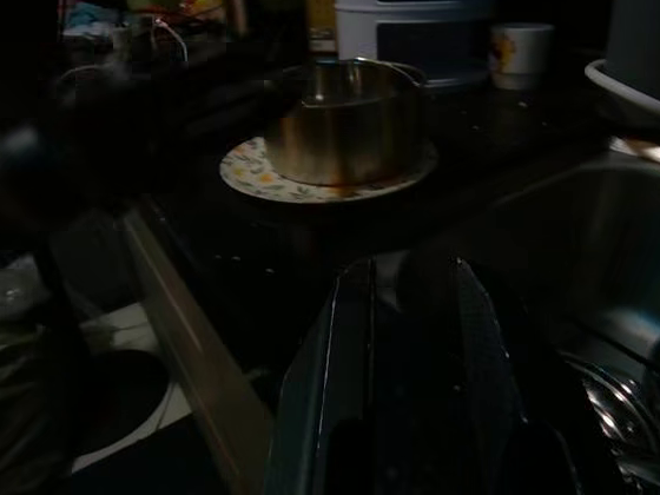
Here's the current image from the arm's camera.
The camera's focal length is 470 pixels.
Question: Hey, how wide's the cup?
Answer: about 7.5 centimeters

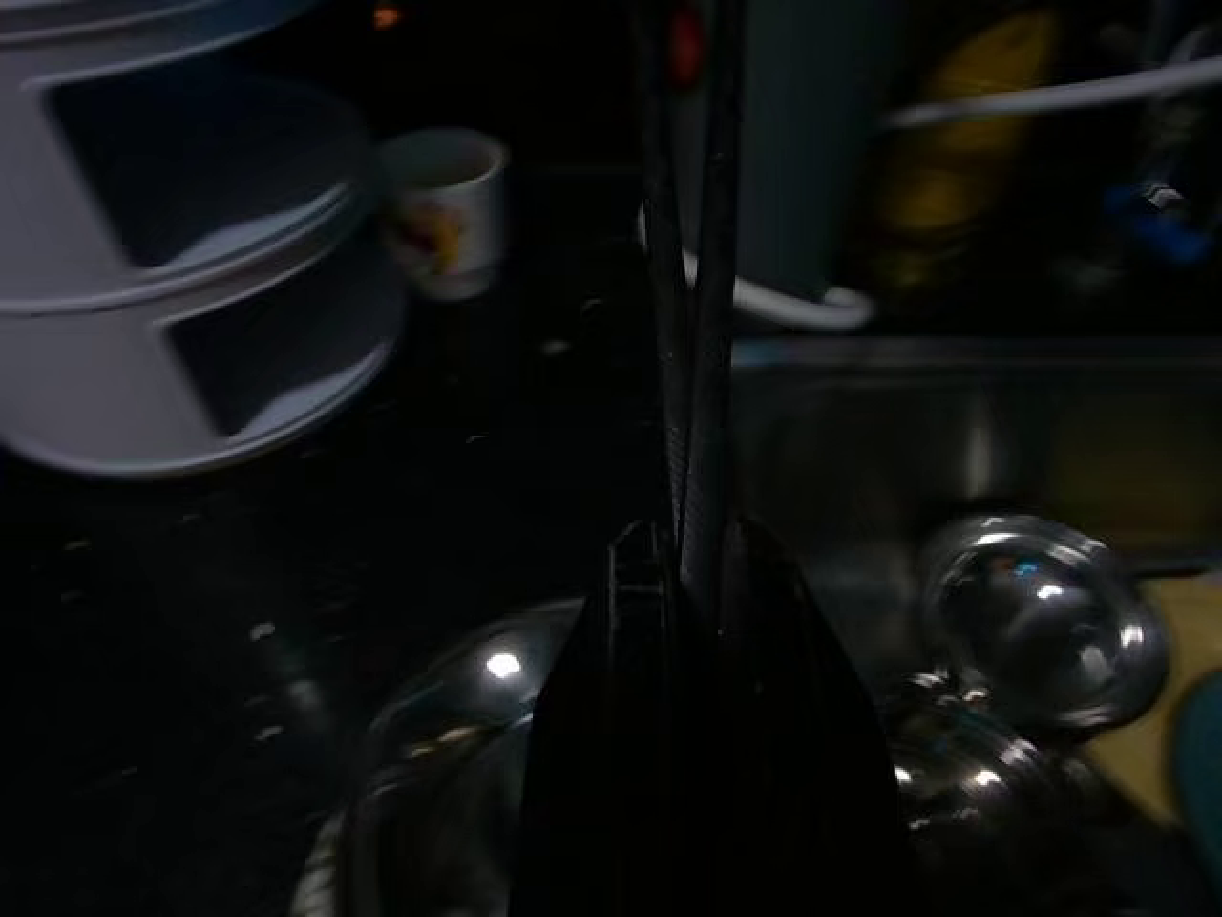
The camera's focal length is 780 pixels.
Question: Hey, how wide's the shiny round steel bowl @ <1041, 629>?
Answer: about 16.1 centimeters

